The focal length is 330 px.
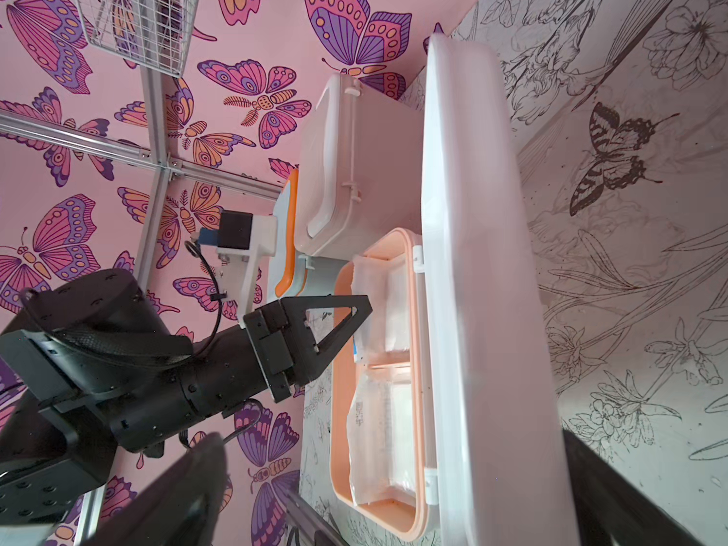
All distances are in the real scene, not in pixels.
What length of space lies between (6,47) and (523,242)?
89.0cm

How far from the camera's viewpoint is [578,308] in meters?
0.26

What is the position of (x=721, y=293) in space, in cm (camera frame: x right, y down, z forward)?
(22.1, 1.2, 18.8)

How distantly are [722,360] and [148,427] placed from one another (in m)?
0.38

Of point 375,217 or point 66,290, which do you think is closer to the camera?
point 66,290

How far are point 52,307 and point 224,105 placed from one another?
0.60 meters

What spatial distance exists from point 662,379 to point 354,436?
0.751ft

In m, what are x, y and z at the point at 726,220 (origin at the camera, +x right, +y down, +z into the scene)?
(0.227, -0.030, 0.189)

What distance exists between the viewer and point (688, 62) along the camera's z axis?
0.705 feet

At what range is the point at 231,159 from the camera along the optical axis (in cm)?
86.6

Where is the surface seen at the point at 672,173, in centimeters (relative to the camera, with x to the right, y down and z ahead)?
(21.9, -6.6, 21.6)

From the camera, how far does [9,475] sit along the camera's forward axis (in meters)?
0.23

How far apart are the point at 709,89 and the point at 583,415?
0.23m

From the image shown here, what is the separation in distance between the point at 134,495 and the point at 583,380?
2.854 feet

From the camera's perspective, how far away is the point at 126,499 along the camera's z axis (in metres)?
0.71

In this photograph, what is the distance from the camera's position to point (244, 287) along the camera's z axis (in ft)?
0.96

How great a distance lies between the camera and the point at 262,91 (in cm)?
65.4

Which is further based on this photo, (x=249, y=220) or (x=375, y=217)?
(x=375, y=217)

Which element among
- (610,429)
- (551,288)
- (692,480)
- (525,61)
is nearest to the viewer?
(692,480)

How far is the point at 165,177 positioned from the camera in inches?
33.29

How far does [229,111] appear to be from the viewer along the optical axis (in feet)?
2.32

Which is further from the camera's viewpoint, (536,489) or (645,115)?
(645,115)

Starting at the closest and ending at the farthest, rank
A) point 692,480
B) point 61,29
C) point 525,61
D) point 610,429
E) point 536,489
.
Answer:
point 536,489 → point 692,480 → point 610,429 → point 525,61 → point 61,29
